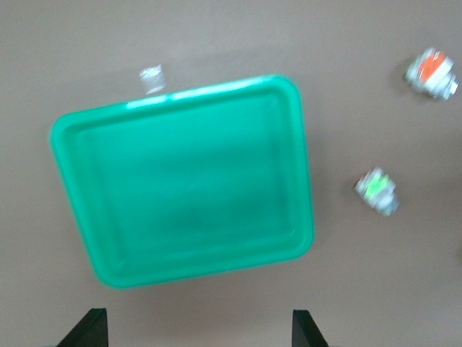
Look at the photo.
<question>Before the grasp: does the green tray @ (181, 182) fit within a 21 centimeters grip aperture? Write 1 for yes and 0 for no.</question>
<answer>0</answer>
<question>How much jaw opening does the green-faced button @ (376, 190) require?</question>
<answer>About 5.0 centimeters</answer>
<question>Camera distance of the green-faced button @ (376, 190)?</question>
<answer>About 45.8 centimeters</answer>
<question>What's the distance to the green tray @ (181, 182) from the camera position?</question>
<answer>About 46.5 centimeters</answer>
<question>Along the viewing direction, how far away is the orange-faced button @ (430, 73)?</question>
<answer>About 41.0 centimeters</answer>
